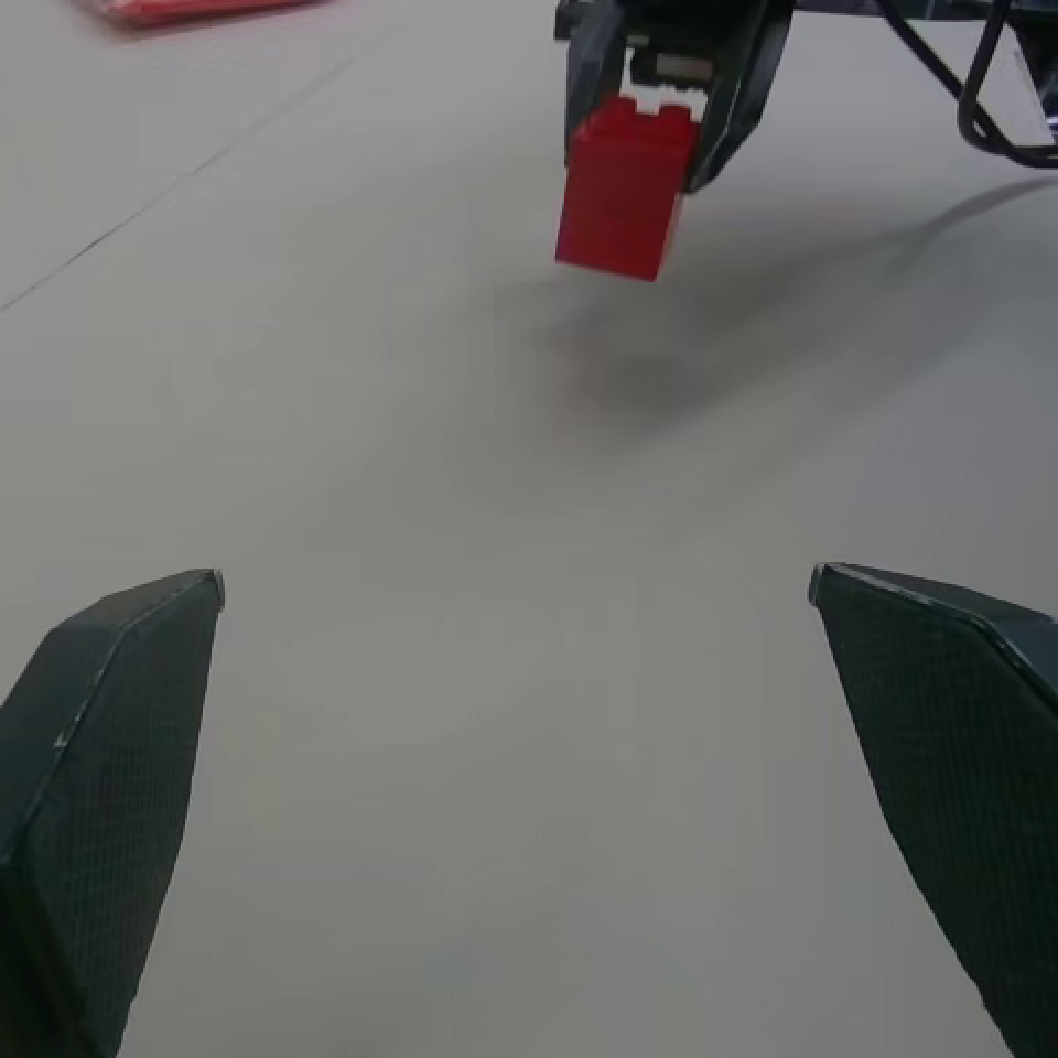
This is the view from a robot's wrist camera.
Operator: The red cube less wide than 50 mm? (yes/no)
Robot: Yes.
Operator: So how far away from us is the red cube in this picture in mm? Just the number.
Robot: 260
